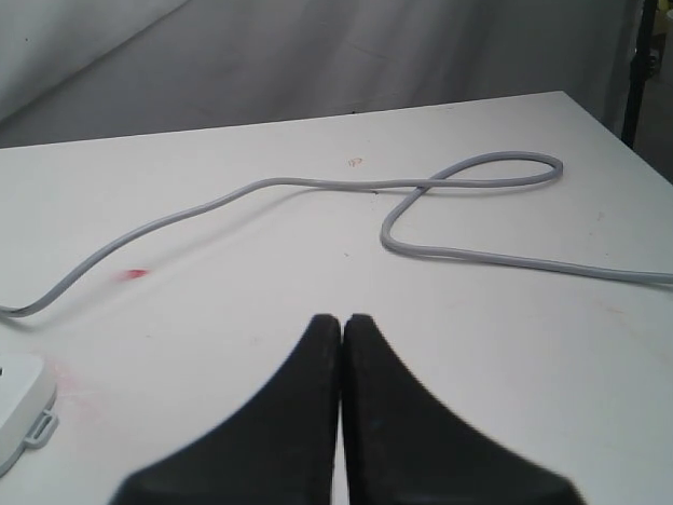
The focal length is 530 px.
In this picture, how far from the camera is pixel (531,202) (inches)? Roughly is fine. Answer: Looks like 18 inches.
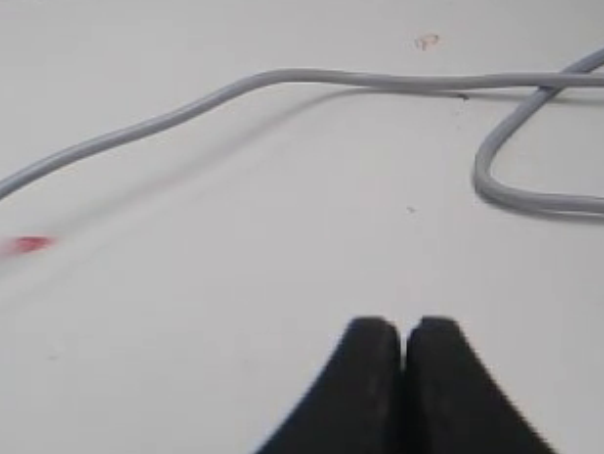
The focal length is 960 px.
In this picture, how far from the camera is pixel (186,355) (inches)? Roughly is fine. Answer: Looks like 15 inches.
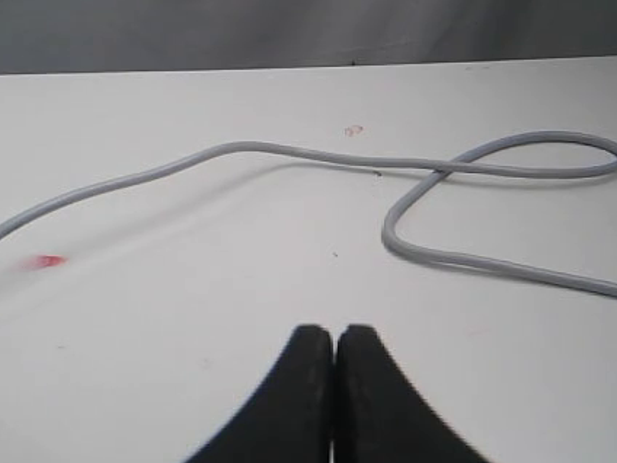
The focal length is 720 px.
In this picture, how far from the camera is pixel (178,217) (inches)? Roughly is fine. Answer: Looks like 18 inches.
